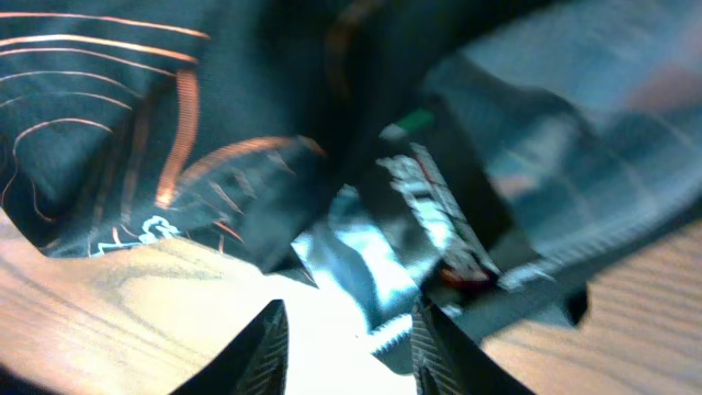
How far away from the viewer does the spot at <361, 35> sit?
Depth: 0.106 metres.
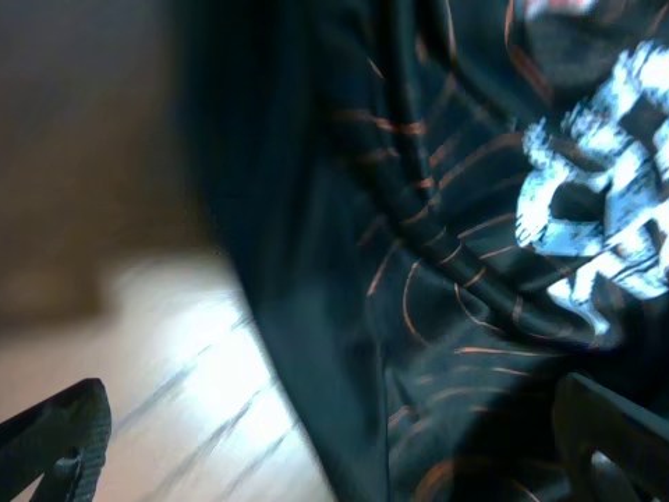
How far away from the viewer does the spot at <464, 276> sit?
Depth: 0.135 metres.
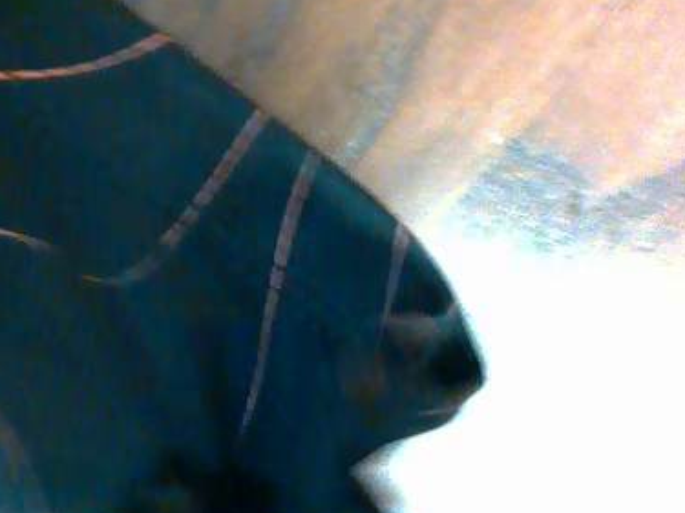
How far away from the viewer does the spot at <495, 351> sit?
Depth: 0.094 metres.
